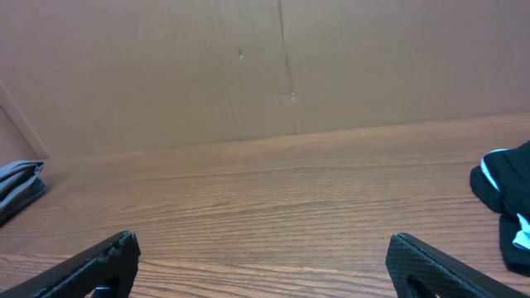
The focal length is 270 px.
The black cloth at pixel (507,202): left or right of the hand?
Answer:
Hmm, right.
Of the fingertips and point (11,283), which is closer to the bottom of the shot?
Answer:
Point (11,283) is closer to the bottom edge than the fingertips.
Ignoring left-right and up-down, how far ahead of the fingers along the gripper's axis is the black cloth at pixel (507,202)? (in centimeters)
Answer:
That'd be 18.5 cm.
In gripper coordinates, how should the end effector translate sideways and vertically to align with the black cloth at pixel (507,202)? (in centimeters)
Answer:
Move 28.2 cm right and 11.4 cm down.
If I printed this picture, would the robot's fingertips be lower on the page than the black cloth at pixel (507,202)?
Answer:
Yes.
